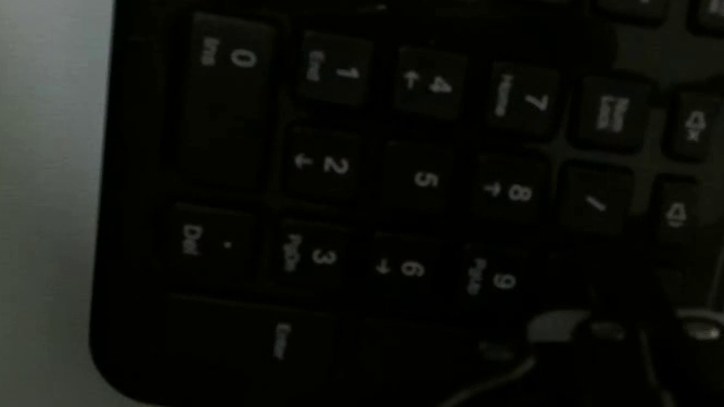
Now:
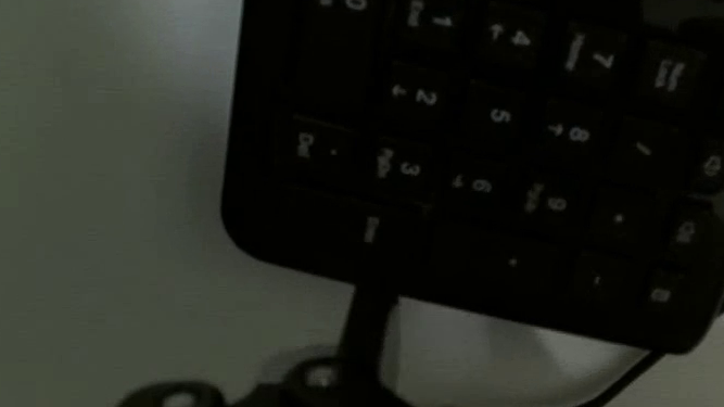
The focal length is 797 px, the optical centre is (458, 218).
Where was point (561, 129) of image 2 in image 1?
[499, 189]
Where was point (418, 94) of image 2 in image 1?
[326, 163]
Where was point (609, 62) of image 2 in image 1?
[543, 104]
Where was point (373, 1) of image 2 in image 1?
[264, 56]
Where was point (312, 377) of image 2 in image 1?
on the gripper
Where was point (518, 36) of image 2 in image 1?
[437, 83]
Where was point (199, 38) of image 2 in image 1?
[58, 129]
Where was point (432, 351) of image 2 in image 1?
out of view
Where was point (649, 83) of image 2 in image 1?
[591, 124]
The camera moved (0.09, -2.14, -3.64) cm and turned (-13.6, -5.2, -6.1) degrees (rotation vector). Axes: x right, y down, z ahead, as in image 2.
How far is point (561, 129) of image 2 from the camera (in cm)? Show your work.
In image 1: (499, 189)
Lens distortion: small
Corrected for the turn = (499, 189) rotated by (13.6, 5.2, 6.1) degrees = (589, 2)
Parallax in y = 2 - 129 = -127 px
Pixels from centre = 2 - 218 = -216 px
Depth = (focal length · move down - pixels from centre · move ahead) / parallax = (797 · (-2.14) - (-216) · (-3.64)) / (-127) = (-1705.58 - 786.24) / (-127) = -2491.82 / (-127) = 19.6 cm
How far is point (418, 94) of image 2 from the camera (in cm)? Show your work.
In image 1: (326, 163)
Lens distortion: small
Corrected for the turn = (326, 163) rotated by (13.6, 5.2, 6.1) degrees = (412, -43)
Parallax in y = -43 - 94 = -137 px
Pixels from centre = -43 - 218 = -261 px
Depth = (focal length · move down - pixels from centre · move ahead) / parallax = (797 · (-2.14) - (-261) · (-3.64)) / (-137) = (-1705.58 - 950.04) / (-137) = -2655.62 / (-137) = 19.4 cm
